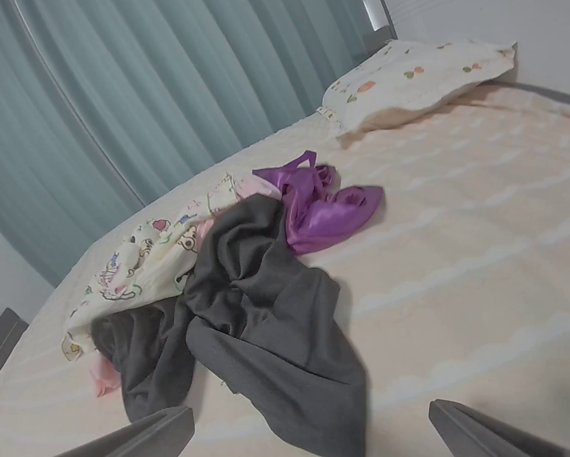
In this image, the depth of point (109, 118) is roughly 141.0 centimetres.
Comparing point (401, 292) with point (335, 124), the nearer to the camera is point (401, 292).
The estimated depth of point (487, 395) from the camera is 10.0 centimetres.
